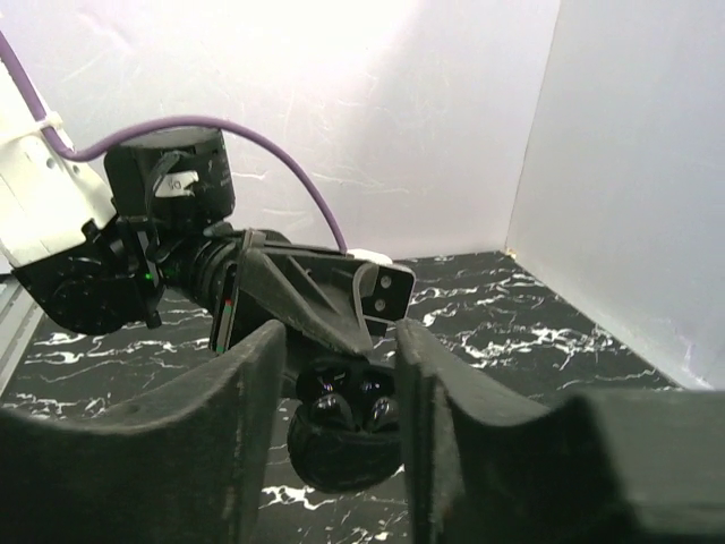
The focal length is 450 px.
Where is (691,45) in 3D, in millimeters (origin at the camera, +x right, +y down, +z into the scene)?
(373, -262, 502)

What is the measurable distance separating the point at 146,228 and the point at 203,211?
37 millimetres

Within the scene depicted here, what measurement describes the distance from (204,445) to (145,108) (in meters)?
0.610

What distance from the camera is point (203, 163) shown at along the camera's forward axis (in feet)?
0.860

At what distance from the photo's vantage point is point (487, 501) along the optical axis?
2.45 inches

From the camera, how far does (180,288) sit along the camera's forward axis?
302 mm

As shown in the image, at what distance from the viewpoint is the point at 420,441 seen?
10.8cm

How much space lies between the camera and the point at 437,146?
0.722 m

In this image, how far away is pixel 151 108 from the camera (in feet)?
1.878

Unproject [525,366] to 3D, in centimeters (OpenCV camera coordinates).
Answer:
(19.2, 10.7, 52.7)

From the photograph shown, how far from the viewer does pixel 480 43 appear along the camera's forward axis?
0.665 m

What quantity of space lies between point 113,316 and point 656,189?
617 mm

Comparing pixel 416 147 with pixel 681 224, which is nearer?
pixel 681 224

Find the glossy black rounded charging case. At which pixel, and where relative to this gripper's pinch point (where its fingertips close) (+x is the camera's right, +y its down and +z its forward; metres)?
[341,448], offset (0.000, 0.046, 0.012)

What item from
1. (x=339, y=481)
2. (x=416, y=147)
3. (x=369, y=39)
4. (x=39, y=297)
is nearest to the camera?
(x=339, y=481)

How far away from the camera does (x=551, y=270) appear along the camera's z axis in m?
0.744

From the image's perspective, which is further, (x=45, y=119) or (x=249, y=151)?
(x=249, y=151)

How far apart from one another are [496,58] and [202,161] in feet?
1.912
